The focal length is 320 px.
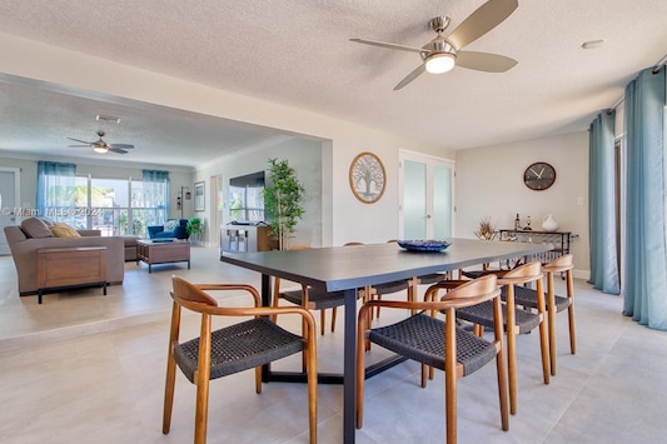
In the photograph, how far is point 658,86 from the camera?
108 inches

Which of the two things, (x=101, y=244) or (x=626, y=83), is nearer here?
(x=626, y=83)

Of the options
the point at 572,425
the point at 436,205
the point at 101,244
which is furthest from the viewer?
the point at 436,205

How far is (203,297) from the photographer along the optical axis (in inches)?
49.6

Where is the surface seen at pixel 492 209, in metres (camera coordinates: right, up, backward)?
(3.08, 0.25, -6.18)

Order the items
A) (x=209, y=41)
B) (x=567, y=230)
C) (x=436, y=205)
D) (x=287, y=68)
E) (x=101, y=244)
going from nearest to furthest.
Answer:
1. (x=209, y=41)
2. (x=287, y=68)
3. (x=101, y=244)
4. (x=567, y=230)
5. (x=436, y=205)

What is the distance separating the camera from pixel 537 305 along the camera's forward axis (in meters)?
1.99

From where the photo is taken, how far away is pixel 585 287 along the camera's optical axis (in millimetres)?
4467

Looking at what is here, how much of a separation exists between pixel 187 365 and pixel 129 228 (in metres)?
9.52

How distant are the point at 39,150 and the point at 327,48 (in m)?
8.21

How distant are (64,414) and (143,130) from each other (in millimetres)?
5033

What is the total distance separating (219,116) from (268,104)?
629 millimetres

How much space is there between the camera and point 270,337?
1.54 m

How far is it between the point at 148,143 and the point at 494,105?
6.34 metres

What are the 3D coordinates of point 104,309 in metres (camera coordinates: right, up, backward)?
(-2.29, -0.87, -3.35)

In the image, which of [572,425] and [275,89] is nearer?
[572,425]

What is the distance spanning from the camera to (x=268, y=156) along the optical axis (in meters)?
6.67

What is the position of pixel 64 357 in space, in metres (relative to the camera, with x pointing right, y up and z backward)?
(-1.93, -0.97, -2.43)

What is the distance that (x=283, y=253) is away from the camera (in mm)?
2212

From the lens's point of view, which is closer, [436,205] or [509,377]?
[509,377]

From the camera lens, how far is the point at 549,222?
520 centimetres

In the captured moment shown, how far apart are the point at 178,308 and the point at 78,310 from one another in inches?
102

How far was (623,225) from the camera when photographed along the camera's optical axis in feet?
12.3
